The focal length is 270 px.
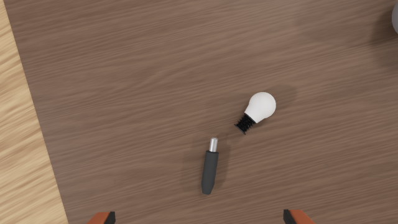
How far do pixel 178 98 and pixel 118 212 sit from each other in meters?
0.101

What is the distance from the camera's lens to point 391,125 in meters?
0.211

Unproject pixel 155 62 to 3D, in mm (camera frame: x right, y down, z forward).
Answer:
(-33, -38, 204)

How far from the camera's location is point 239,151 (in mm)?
210

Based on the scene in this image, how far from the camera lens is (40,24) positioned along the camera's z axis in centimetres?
20.1

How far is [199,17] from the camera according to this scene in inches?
7.97

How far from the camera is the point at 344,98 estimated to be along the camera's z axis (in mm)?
208

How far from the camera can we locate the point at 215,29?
0.203 meters

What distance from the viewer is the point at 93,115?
0.207 m

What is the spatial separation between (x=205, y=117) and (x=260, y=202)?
81 mm

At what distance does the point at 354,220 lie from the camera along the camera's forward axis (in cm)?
21.6

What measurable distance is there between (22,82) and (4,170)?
0.070 metres

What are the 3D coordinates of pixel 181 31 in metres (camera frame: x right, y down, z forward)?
(-0.013, -0.060, 0.203)

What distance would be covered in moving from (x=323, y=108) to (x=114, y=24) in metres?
0.170
